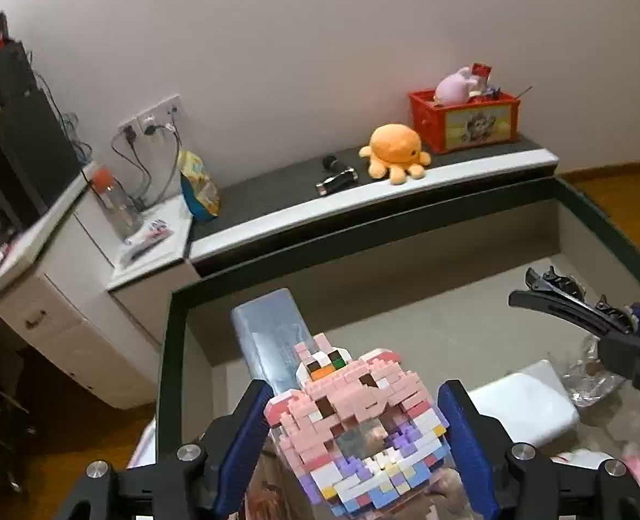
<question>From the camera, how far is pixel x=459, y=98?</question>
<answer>90.2 cm.</answer>
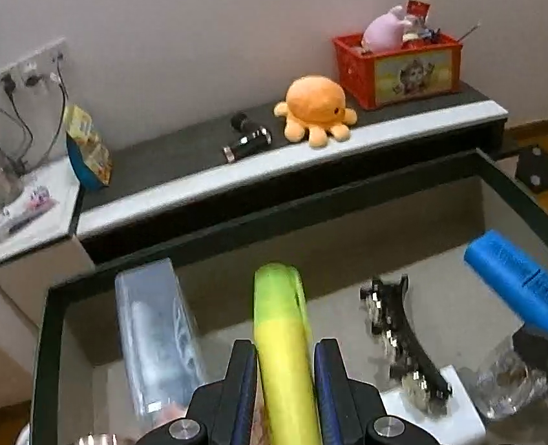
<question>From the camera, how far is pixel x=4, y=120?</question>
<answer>96.2 cm.</answer>
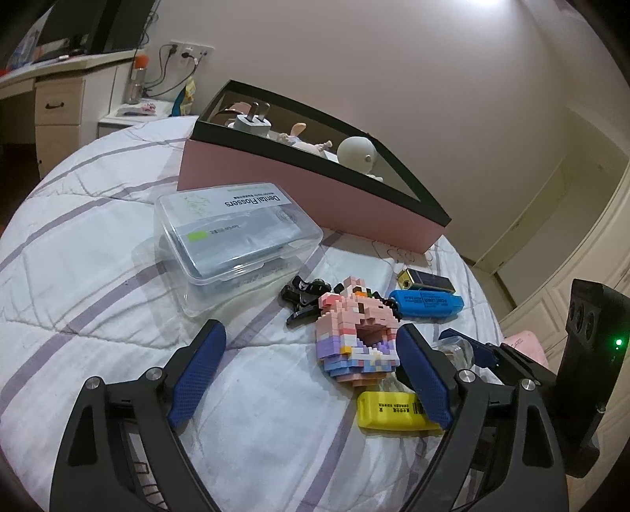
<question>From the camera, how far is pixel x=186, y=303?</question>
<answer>10.5 cm.</answer>
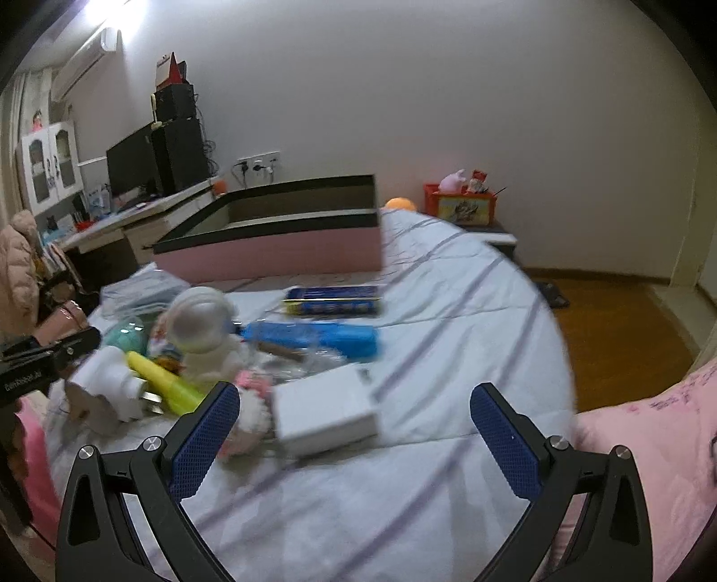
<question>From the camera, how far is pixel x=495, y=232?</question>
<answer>111.3 cm.</answer>
